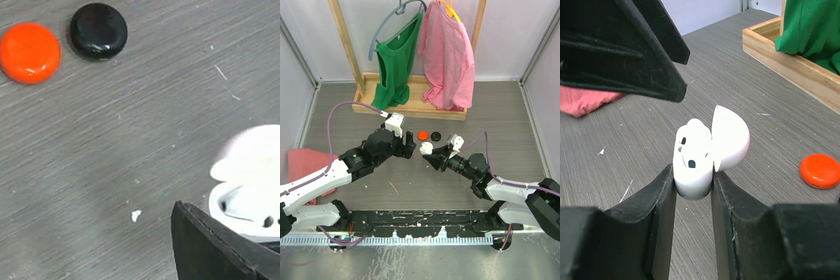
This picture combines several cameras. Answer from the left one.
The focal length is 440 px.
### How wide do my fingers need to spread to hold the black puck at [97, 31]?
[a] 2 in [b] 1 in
a

